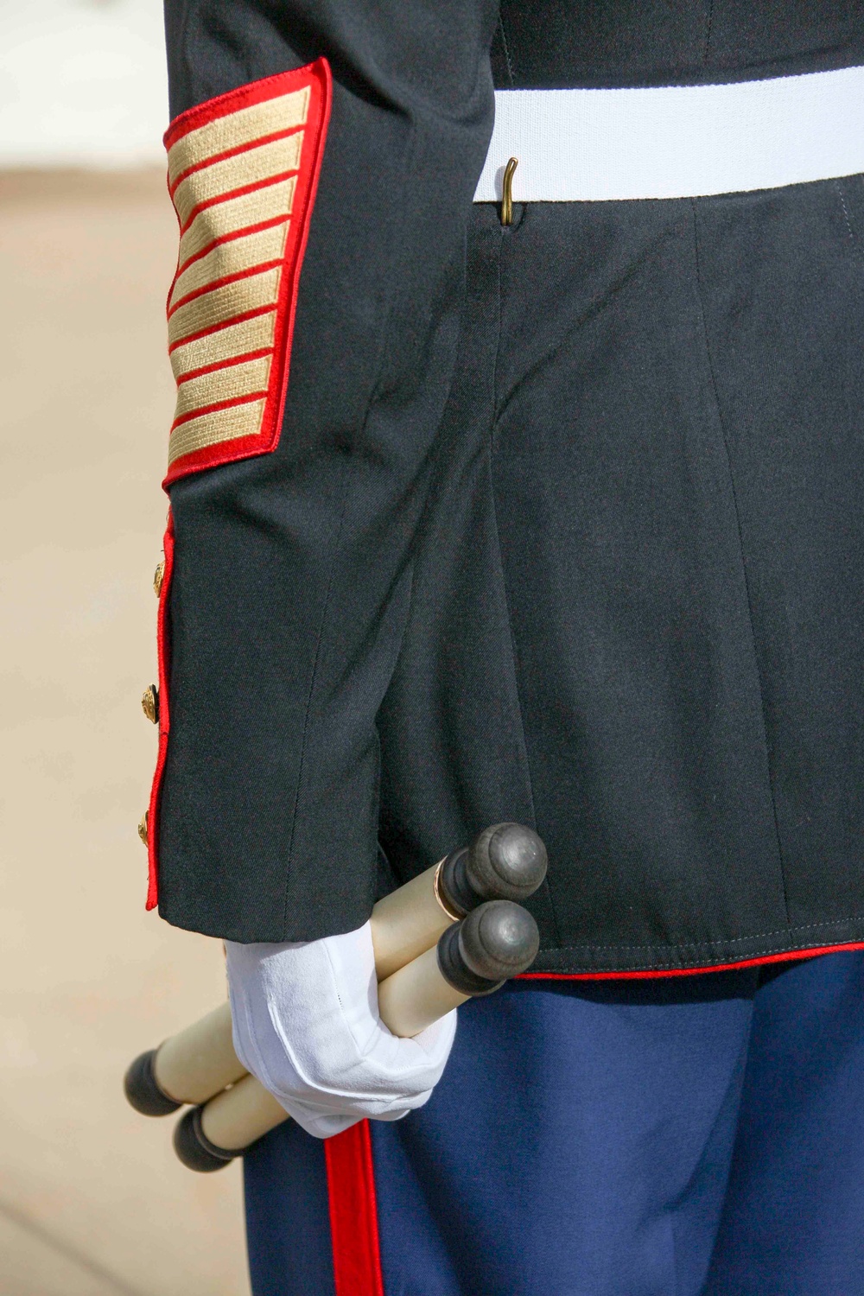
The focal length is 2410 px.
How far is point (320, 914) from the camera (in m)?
1.021
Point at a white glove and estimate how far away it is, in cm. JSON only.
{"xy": [327, 1032], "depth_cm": 102.3}
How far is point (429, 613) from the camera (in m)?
1.050
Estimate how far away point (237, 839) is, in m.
1.013
